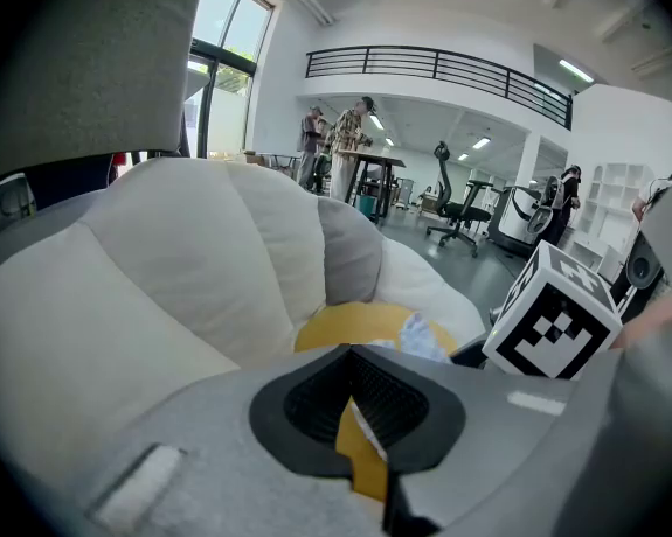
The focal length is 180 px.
1. distance camera the point at (374, 326)
14.1 inches
2. From the camera's point of view, is the point at (213, 136) or the point at (380, 237) farther away?
The point at (213, 136)
3. Find the distance between the point at (380, 237) and the point at (213, 136).
147.7 inches
4. Which has the larger distance to the camera, the point at (300, 284) or the point at (191, 246)?
The point at (300, 284)
5. Please estimate how far the point at (408, 314) lies from the point at (374, 326).
3.7 inches
6. How much farther from the camera is the point at (461, 138) than the point at (408, 314)?
122.2 inches
7. distance from the point at (461, 138) to the point at (300, 284)?
234.0 inches
